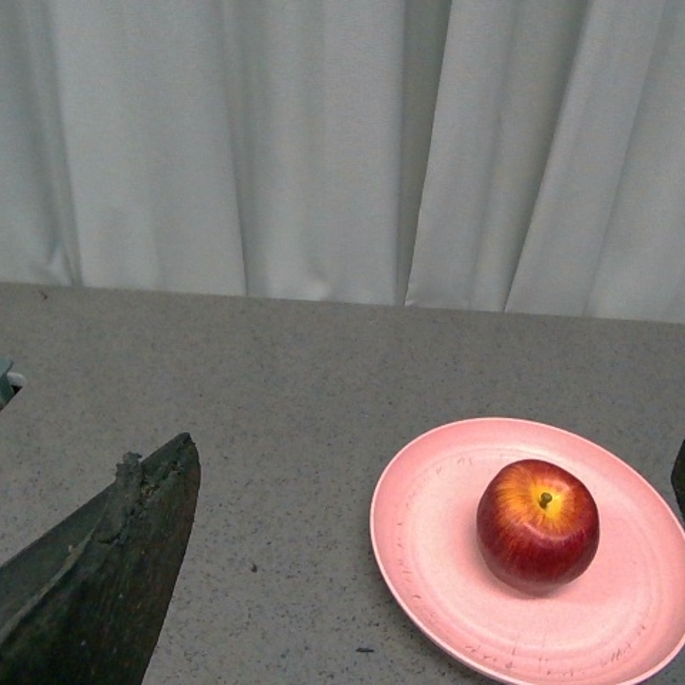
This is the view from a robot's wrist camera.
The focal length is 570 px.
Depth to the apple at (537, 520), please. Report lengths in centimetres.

Maybe 34.9 cm.

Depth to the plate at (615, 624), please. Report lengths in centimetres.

Maybe 36.6 cm.

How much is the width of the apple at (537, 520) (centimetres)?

Probably around 7.7 cm.

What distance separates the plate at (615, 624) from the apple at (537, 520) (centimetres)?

About 9.4 cm.

